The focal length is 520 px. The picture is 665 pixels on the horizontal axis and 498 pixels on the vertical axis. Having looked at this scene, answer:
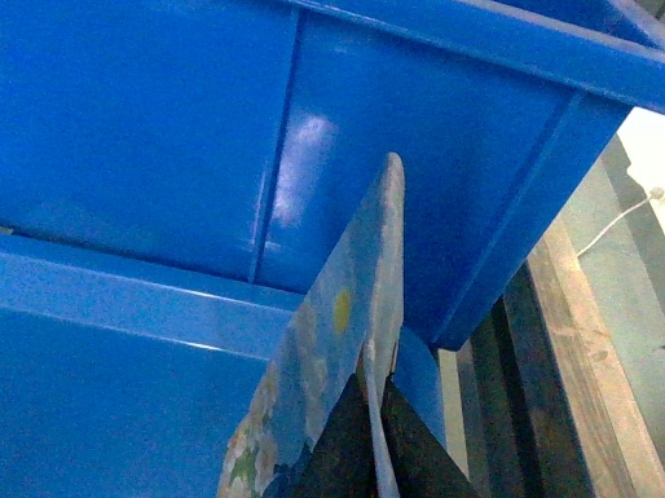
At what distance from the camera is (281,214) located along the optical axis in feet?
0.742

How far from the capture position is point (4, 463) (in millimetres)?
200

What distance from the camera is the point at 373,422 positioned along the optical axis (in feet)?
0.262

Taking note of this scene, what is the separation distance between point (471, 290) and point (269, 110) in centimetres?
12.4

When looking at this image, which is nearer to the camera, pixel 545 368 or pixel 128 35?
pixel 128 35

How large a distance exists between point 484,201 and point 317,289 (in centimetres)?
9.5

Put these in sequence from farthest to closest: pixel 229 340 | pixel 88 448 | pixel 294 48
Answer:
pixel 229 340, pixel 88 448, pixel 294 48

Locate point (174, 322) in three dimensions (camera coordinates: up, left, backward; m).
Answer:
(-0.036, 0.076, -0.249)

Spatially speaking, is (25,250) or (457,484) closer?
(457,484)

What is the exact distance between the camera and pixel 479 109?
0.183 m

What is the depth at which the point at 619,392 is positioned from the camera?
0.257m

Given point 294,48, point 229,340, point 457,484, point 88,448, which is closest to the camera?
point 457,484

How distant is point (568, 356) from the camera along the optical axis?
0.265 m

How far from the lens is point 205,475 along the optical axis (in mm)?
212

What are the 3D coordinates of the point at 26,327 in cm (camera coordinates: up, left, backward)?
(-3.8, 14.8, -24.7)

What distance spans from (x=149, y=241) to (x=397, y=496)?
200 millimetres

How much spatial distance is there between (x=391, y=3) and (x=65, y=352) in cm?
20.7

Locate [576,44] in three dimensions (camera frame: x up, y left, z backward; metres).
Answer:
(0.063, -0.075, -0.163)

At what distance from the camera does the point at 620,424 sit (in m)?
0.242

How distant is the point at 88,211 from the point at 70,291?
4.1 centimetres

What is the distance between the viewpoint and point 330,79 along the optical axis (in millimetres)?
181

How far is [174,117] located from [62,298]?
11.3 centimetres
